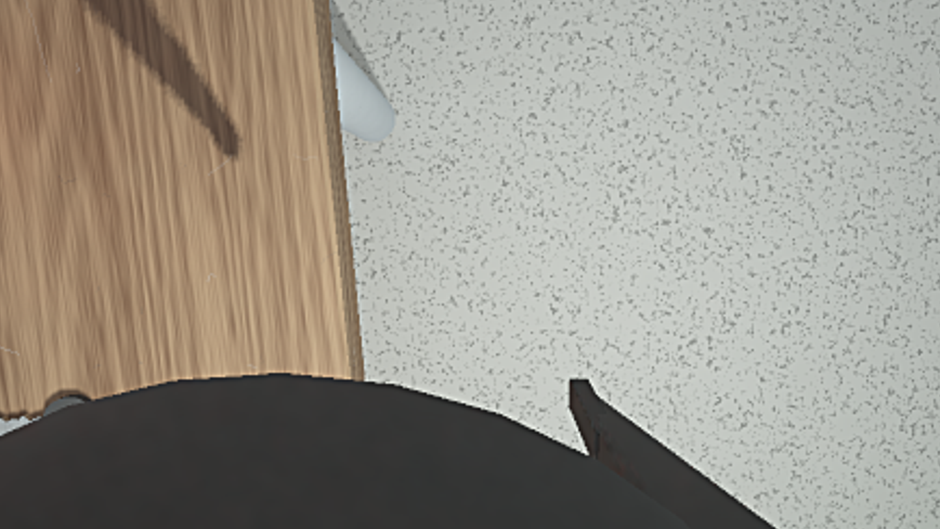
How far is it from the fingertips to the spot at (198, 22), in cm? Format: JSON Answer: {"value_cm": 16.8}
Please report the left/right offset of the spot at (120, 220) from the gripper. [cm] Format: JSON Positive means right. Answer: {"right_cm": -12.7}
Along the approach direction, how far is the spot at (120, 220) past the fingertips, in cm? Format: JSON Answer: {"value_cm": 7.4}
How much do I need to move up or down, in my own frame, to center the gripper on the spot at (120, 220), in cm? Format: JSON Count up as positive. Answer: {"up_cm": 4.1}
